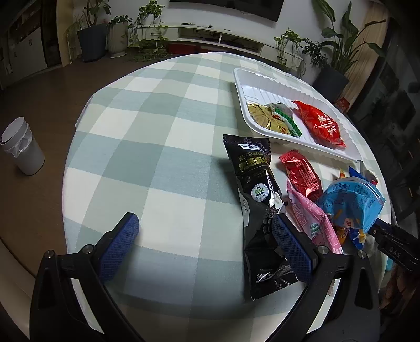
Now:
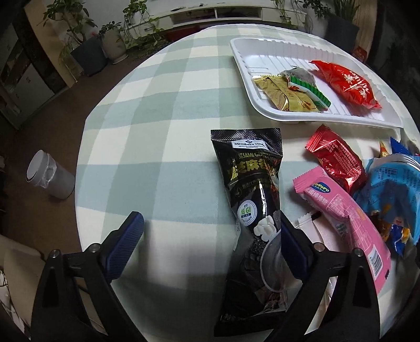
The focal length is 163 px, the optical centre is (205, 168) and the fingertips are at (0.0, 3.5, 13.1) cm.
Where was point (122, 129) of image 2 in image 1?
[130, 112]
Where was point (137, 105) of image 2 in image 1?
[146, 97]
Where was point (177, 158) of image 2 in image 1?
[178, 146]
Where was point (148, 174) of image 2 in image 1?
[150, 153]
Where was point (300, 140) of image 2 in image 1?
[274, 155]
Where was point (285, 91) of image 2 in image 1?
[269, 117]
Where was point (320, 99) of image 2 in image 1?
[294, 129]
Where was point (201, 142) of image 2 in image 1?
[200, 139]
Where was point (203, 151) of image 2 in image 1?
[200, 145]
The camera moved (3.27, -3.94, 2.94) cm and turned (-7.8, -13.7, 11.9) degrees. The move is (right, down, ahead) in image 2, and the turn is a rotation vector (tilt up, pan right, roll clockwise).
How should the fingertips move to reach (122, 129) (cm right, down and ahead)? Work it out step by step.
Match in image 1: (130, 112)
Lens distortion: large, but it has little effect on this depth
With the camera's turn undone = (130, 112) rotated by (7.8, 13.7, -11.9) degrees = (159, 105)
Parallax in x = 159 - 122 = 37 px
Pixels from centre = 159 - 205 = -46 px
Depth = (focal length * move right - pixels from centre * move ahead) / parallax = (163 * 3.27 - (-46) * 2.94) / 37 = (533.01 - (-135.24)) / 37 = 668.25 / 37 = 18.1 cm
Right of the camera ~ -10.3 cm
Down from the camera ~ -5.0 cm
From the fingertips = (right, down, depth) - fingertips = (-10.3, -5.0, 18.1) - (0.0, 3.5, 13.1) = (-10.3, -8.5, 5.0) cm
Between the fingers? no
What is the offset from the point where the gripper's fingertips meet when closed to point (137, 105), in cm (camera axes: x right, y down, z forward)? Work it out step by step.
Match in image 1: (146, 97)
Lens distortion: large, but it has little effect on this depth
With the camera's turn undone = (146, 97) rotated by (7.8, 13.7, -11.9) degrees = (169, 85)
Parallax in x = 169 - 137 = 32 px
Pixels from centre = 169 - 205 = -36 px
Depth = (focal length * move right - pixels from centre * move ahead) / parallax = (163 * 3.27 - (-36) * 2.94) / 32 = (533.01 - (-105.84)) / 32 = 638.85 / 32 = 20.0 cm
Right of the camera ~ -9.4 cm
Down from the camera ~ -8.7 cm
From the fingertips = (right, down, depth) - fingertips = (-9.4, -8.7, 20.0) - (0.0, 3.5, 13.1) = (-9.4, -12.2, 6.9) cm
Between the fingers? no
